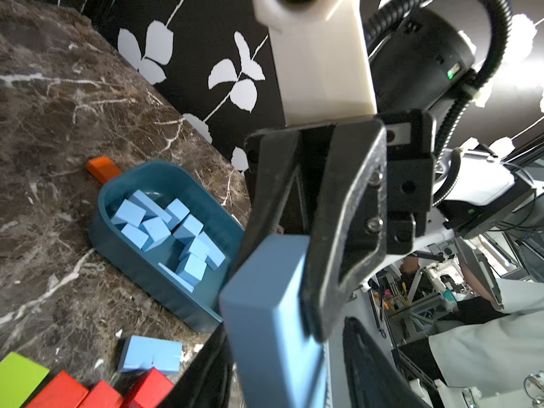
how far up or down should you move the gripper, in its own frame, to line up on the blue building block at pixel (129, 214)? 2.6 inches down
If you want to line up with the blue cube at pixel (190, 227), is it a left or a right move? left
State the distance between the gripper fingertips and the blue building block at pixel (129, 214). 11.5 inches
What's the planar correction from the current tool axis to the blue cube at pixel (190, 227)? 6.0 inches left and 4.6 inches down
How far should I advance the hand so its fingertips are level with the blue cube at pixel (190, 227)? 9.7 inches
